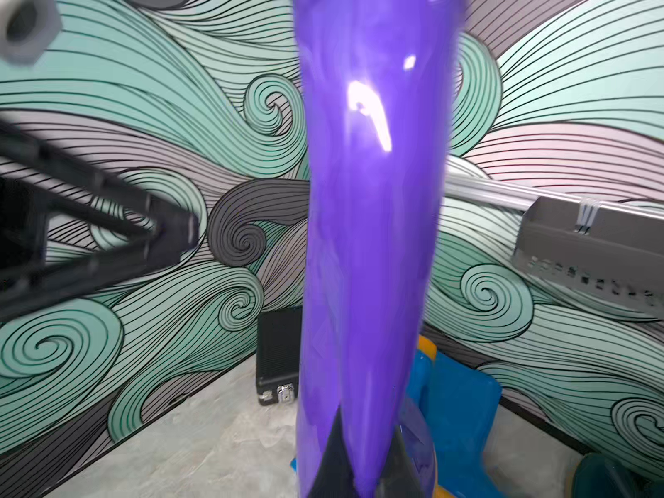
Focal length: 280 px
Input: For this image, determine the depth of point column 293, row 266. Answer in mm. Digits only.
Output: 763
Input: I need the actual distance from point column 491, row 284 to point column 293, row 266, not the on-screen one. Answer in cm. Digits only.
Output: 47.9
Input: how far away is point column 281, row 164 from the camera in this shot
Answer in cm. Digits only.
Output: 64.9
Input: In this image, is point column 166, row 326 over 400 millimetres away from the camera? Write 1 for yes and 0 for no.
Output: 1
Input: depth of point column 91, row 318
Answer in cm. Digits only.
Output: 49.3
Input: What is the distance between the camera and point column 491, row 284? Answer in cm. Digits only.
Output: 51.8
